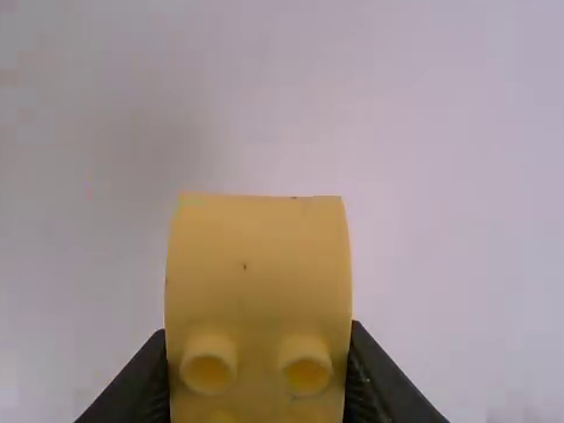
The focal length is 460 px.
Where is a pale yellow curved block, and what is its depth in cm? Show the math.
Location: (259, 290)
Edge pixels: (165, 328), (350, 328)
Size in the image = 350 - 165 = 185 px
Physical size: about 3.2 cm
Distance from the camera = focal length * physical size / size in the image = 460 * 3.2 / 185 = 8.0 cm
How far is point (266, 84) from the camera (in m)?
0.175
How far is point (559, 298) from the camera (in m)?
0.229
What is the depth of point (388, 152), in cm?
19.2
